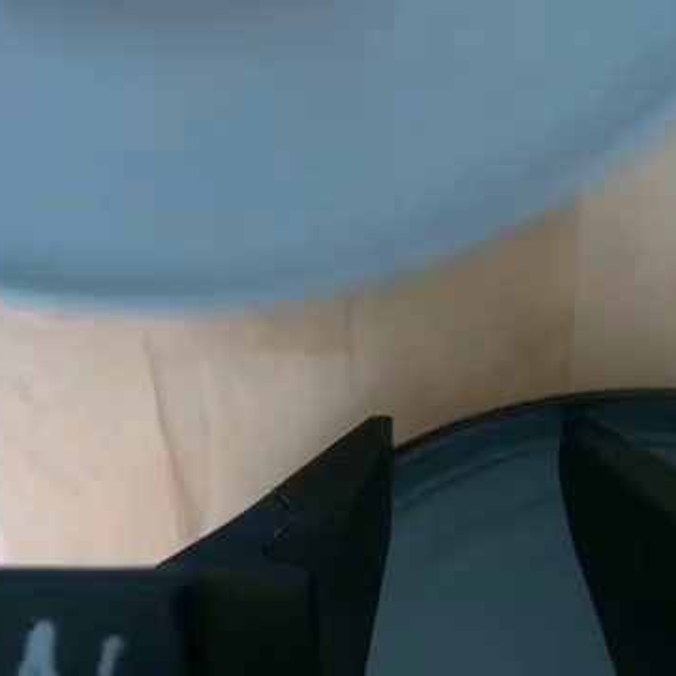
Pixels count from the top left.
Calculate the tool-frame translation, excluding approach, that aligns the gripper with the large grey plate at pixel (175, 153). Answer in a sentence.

It's 54 millimeters left and 51 millimeters up in the gripper's frame.

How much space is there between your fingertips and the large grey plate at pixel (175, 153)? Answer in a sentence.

The Euclidean distance from the gripper fingertips to the large grey plate at pixel (175, 153) is 75 millimeters.

